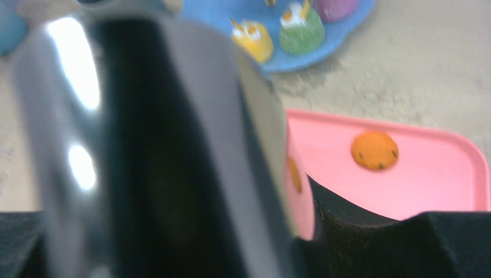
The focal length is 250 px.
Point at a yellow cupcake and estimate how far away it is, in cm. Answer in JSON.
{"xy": [253, 37], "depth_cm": 28.8}
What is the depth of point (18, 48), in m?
0.427
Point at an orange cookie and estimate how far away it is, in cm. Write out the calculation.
Position in the image: (375, 150)
Edge pixels: (351, 150), (398, 150)
Apparent span = 398 - 351 = 47 px
True span: about 4.4 cm
Distance from the camera = focal length * true span / apparent span = 250 * 4.4 / 47 = 23.4 cm
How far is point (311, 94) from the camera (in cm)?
29.2
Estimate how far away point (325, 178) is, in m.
0.254
